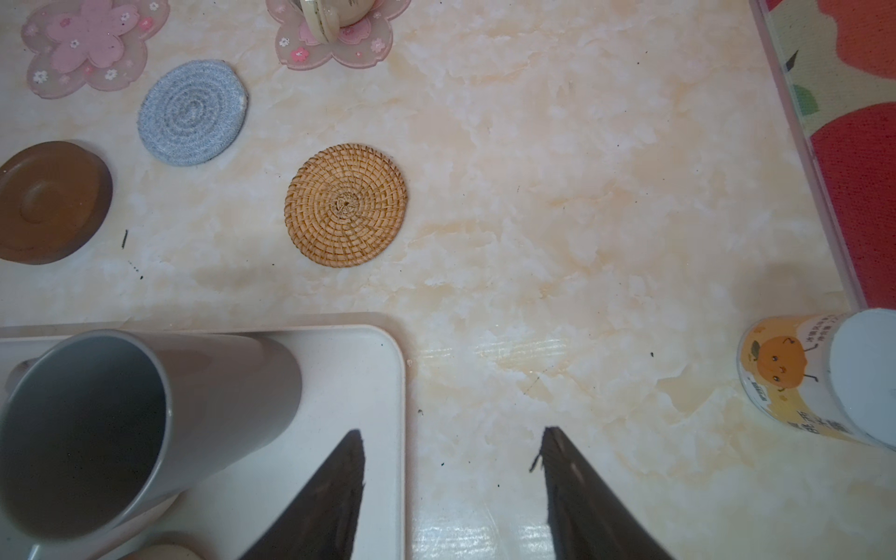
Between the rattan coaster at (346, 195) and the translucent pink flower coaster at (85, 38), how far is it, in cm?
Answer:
34.4 centimetres
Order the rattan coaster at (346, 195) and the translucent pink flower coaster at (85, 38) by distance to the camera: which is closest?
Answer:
the rattan coaster
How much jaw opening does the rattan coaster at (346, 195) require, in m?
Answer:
0.106 metres
